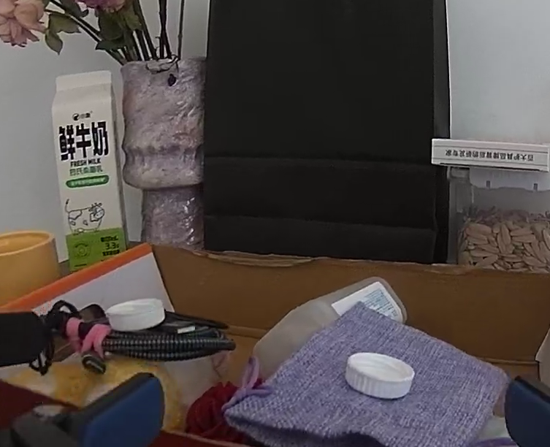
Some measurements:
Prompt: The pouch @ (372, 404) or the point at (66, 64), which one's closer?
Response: It's the pouch @ (372, 404).

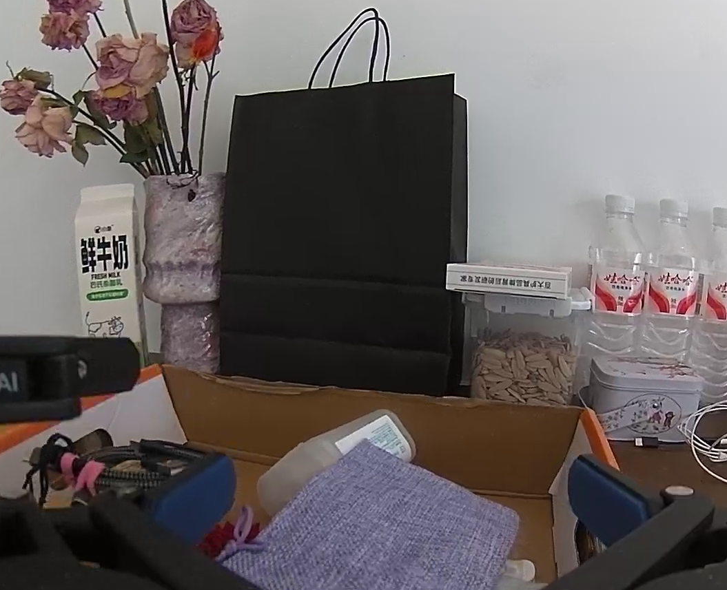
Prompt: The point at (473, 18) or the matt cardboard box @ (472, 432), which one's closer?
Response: It's the matt cardboard box @ (472, 432).

